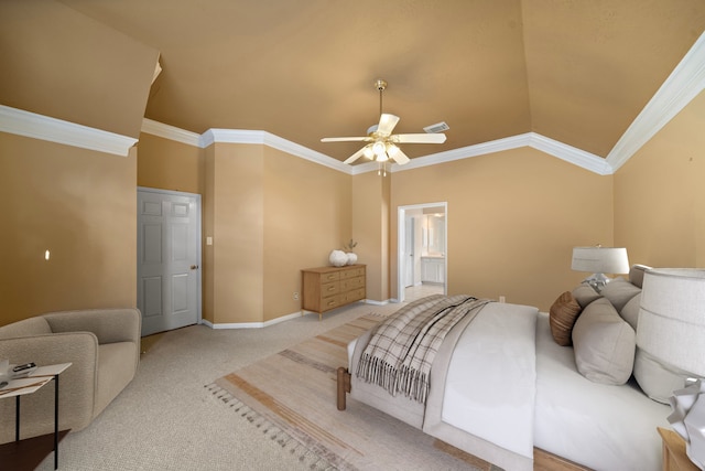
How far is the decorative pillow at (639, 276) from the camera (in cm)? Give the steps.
Opposite edges: (644, 265), (635, 286)
True span ≈ 18.6 cm
Span in the image = √((644 - 635)² + (286 - 265)²) = 23 px
Focal length ≈ 260 px
Distance from the camera = focal length · true span / span in the image = 260 · 18.6 / 23 = 210.3 cm
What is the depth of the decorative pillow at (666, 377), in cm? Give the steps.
Opposite edges: (637, 348), (692, 376)
True span ≈ 28.2 cm
Span in the image = √((692 - 637)² + (376 - 348)²) = 62 px
Distance from the camera = focal length · true span / span in the image = 260 · 28.2 / 62 = 118.3 cm
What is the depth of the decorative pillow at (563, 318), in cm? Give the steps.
Opposite edges: (570, 292), (555, 342)
True span ≈ 36.0 cm
Span in the image = √((570 - 555)² + (342 - 292)²) = 52 px
Distance from the camera = focal length · true span / span in the image = 260 · 36.0 / 52 = 180.0 cm
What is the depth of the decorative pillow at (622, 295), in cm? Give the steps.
Opposite edges: (616, 310), (640, 287)
True span ≈ 23.5 cm
Span in the image = √((640 - 616)² + (310 - 287)²) = 33 px
Distance from the camera = focal length · true span / span in the image = 260 · 23.5 / 33 = 185.2 cm
